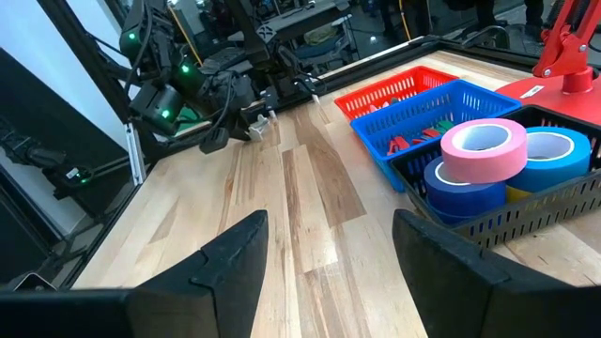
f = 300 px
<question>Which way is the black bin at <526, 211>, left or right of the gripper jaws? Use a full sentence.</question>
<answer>Relative to my fingers, the black bin at <526, 211> is on my right.</answer>
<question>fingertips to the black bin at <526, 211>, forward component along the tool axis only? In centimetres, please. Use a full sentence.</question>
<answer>Looking down the gripper's axis, the fingertips are behind the black bin at <526, 211> by 10 centimeters.</answer>
